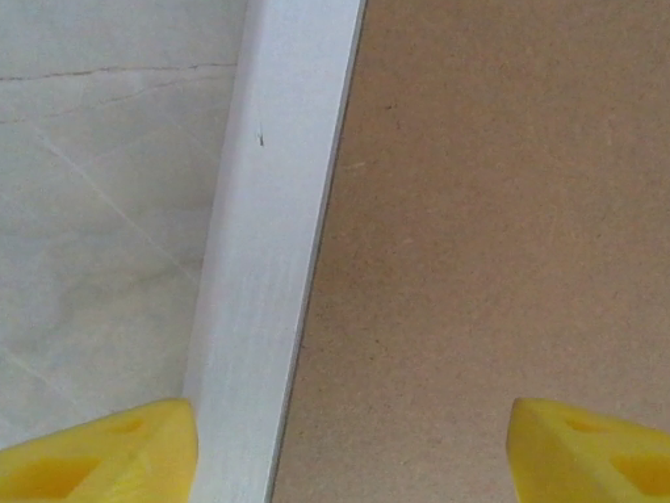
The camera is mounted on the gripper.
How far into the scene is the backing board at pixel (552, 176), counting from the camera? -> 141 millimetres
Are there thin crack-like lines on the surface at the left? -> Yes, there are.
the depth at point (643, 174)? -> 147 millimetres
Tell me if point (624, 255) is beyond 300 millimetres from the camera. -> No
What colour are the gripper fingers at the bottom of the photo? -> The gripper fingers are yellow.
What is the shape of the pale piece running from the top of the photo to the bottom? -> A long, straight strip
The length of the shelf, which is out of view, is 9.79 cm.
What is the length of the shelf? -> 9.79 cm
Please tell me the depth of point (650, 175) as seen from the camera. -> 148 millimetres
